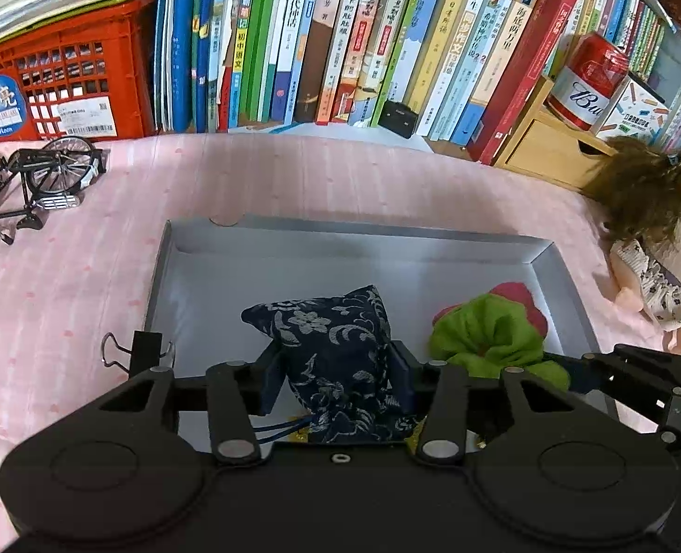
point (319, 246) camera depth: 22.5 cm
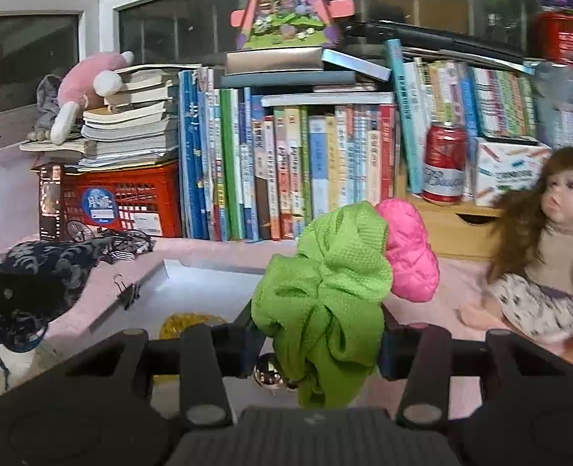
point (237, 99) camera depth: 56.5 cm
